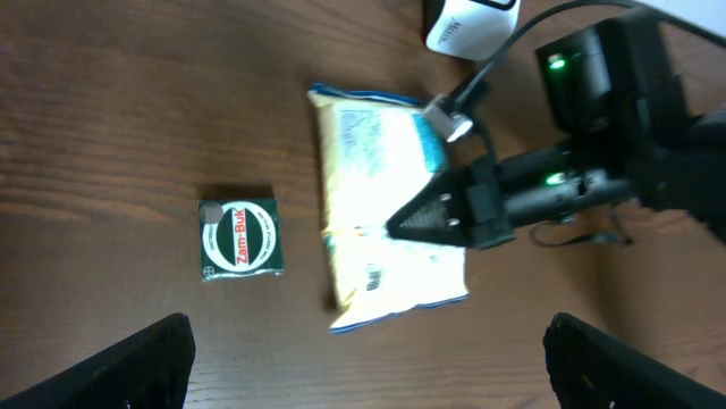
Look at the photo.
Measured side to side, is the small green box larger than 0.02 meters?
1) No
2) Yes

2) Yes

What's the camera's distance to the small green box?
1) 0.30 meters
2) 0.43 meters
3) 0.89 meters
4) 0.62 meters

1) 0.30 meters

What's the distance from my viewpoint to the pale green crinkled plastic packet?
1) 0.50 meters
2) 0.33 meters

2) 0.33 meters

